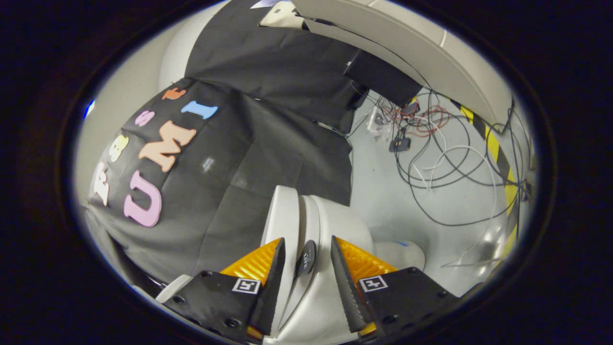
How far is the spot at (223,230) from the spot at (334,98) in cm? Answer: I get 119.0 cm.
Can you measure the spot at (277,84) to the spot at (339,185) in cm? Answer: Straight line: 93.1 cm.
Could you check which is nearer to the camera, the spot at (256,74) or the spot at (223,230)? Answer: The spot at (223,230), by the look of it.
